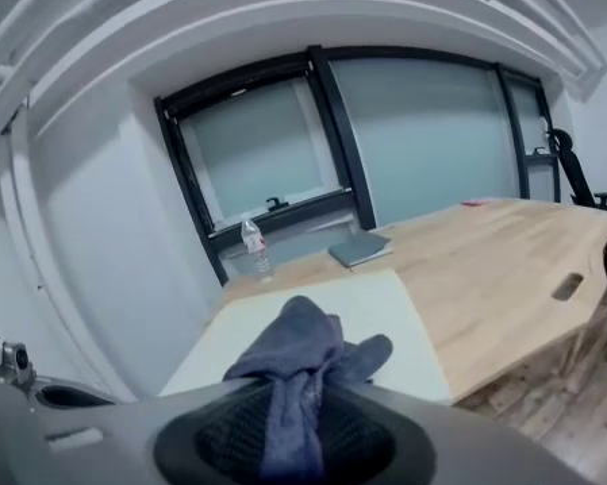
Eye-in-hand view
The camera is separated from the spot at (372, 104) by 1.15 metres.
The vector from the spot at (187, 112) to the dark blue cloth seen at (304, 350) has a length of 1.36 metres.
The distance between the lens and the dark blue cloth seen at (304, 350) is 0.10 metres.
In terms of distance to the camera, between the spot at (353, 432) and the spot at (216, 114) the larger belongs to the spot at (216, 114).
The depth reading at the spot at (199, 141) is 1.08 metres.
